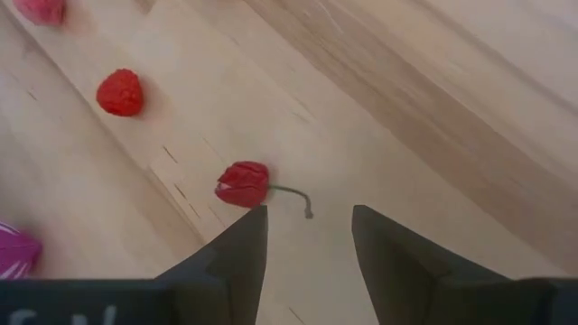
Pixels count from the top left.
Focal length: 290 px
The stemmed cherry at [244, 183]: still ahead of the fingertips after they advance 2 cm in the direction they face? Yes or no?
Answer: Yes
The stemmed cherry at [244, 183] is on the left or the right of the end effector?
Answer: Left for the stemmed cherry at [244, 183].
